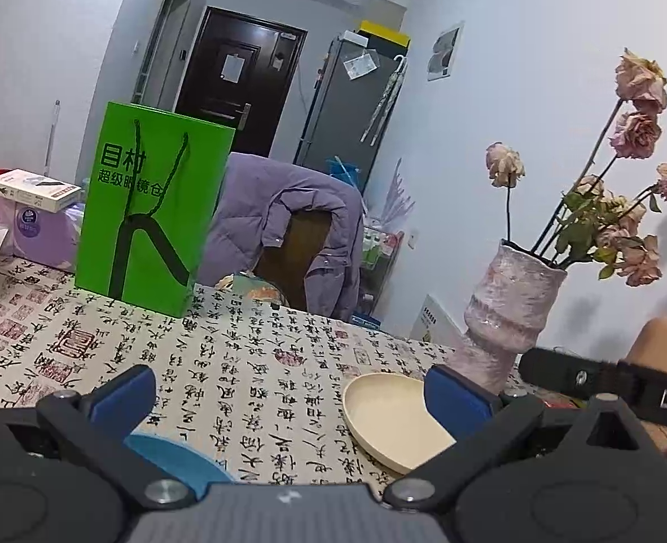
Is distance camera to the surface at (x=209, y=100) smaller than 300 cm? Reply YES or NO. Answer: NO
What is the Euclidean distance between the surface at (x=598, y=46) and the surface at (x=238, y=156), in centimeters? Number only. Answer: 119.6
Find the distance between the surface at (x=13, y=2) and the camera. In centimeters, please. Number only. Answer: 186.7
